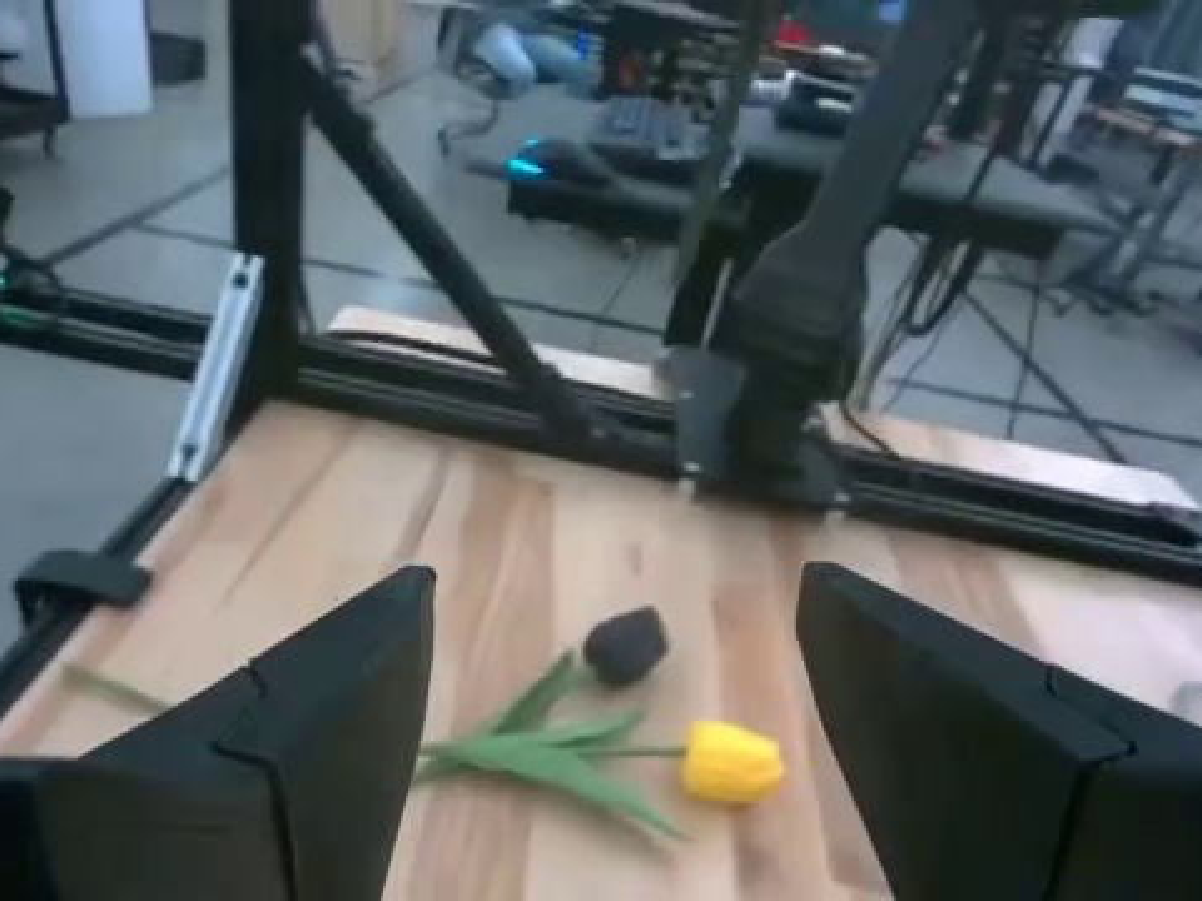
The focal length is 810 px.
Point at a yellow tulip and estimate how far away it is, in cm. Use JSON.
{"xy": [732, 759], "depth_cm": 35.6}
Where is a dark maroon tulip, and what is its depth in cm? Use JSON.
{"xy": [622, 644], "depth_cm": 40.7}
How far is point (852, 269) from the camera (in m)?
0.51
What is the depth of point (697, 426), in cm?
60.6
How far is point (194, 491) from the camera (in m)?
0.49
